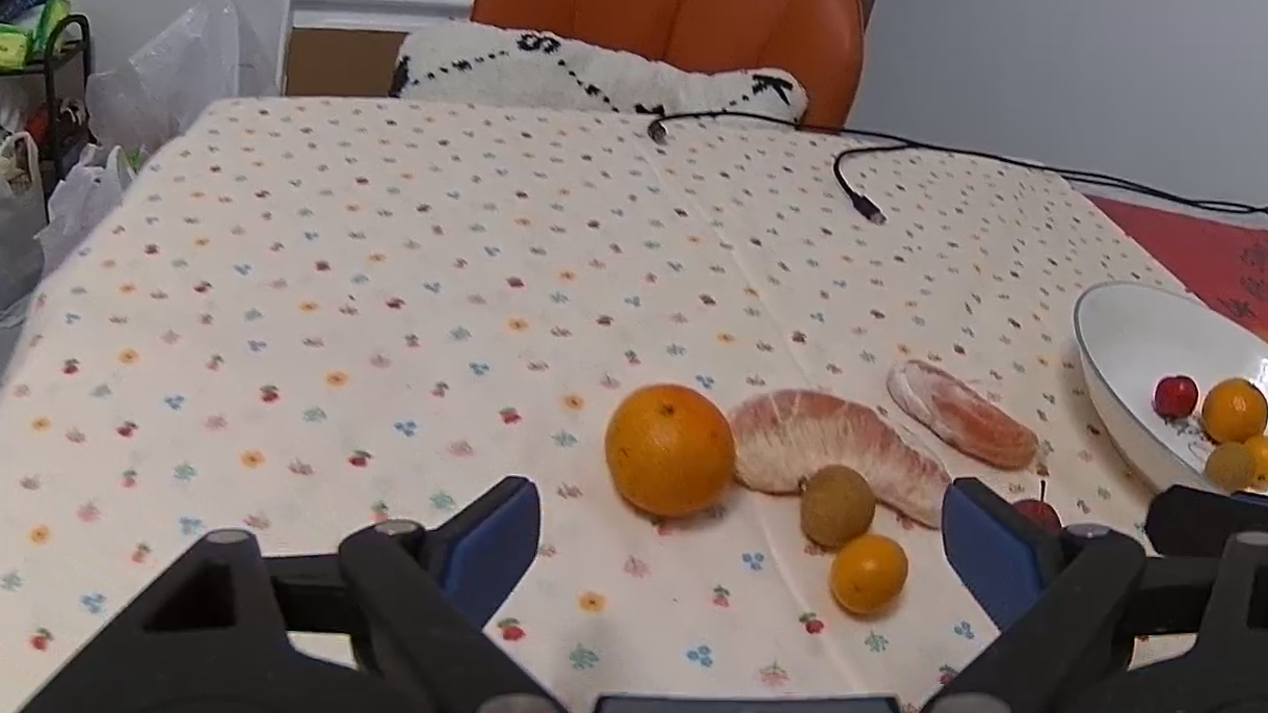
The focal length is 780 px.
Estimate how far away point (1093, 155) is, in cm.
120.9
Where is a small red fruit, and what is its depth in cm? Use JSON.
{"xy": [1177, 392], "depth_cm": 35.3}
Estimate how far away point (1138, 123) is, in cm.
111.4
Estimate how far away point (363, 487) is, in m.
0.215
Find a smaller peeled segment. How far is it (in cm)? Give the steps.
Pixel: (940, 401)
Edges: (892, 369), (1029, 464)
Size in pixels = √((1029 − 892)² + (464 − 369)²) = 167 px
Actual size ≈ 7.1 cm
Distance = focal length × actual size ÷ size in pixels = 780 × 7.1 ÷ 167 = 33.2 cm
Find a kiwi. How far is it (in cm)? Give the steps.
Pixel: (836, 500)
Edges: (800, 507), (874, 507)
Size in pixels = 874 − 800 = 74 px
Actual size ≈ 2.4 cm
Distance = focal length × actual size ÷ size in pixels = 780 × 2.4 ÷ 74 = 25.3 cm
